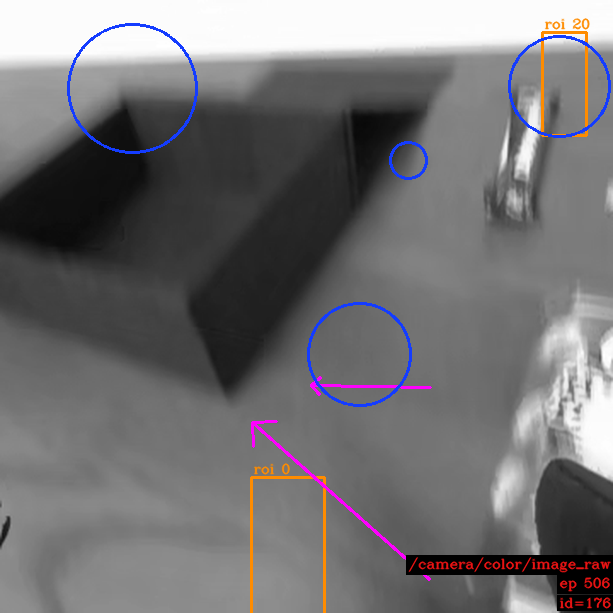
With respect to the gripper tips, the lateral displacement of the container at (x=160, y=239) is 0.077 m left.
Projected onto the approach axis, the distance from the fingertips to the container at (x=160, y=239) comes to 0.334 m.
